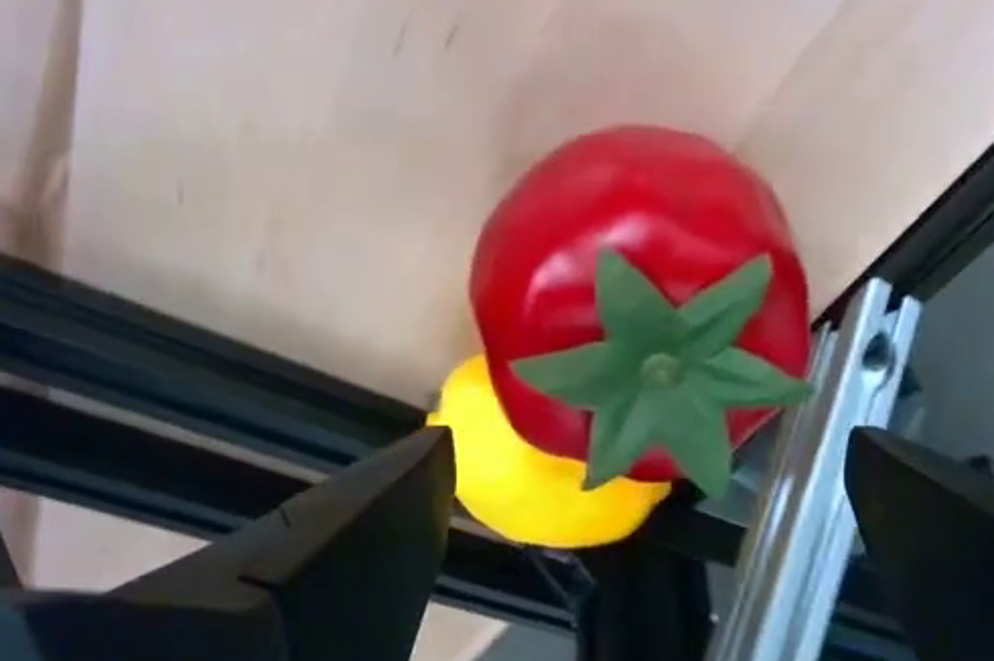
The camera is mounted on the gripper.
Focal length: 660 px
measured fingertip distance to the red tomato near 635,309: 2.5 cm
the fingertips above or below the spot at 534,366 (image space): below
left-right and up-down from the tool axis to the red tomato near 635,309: left by 0.4 cm, up by 2.4 cm
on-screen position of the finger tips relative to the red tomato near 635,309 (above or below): below
